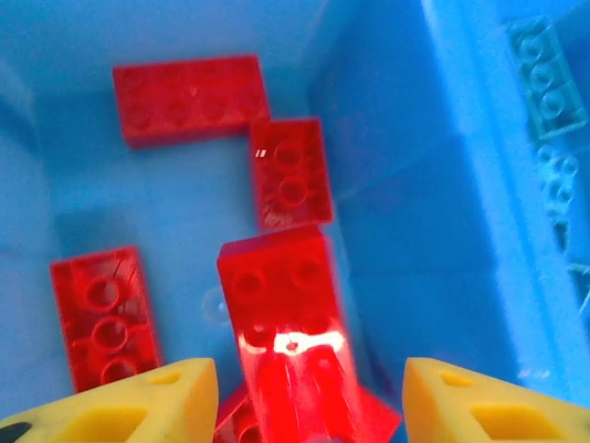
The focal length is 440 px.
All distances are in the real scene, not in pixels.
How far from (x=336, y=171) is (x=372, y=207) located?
3.6cm

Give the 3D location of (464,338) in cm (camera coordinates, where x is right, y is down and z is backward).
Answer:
(5.1, 3.5, -12.8)

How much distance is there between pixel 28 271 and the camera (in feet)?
0.50

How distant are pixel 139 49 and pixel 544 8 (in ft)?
0.65

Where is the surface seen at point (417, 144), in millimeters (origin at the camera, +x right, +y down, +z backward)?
(38, -24, -132)

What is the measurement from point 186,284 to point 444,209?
121 millimetres

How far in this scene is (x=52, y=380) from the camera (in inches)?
6.02

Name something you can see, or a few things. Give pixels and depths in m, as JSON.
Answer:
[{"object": "red brick", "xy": [281, 296], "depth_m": 0.140}]

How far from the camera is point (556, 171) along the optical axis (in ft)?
0.75

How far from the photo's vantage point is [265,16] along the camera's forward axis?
17.0cm

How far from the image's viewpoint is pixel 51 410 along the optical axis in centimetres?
6.8

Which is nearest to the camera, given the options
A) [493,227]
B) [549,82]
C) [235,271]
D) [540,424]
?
[540,424]

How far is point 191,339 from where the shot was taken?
194mm

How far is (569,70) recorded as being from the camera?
237 mm

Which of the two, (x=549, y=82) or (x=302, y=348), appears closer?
(x=302, y=348)

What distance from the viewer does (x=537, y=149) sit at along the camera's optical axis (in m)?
0.23

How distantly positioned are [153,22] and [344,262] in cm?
13.1

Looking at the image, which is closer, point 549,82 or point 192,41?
point 192,41
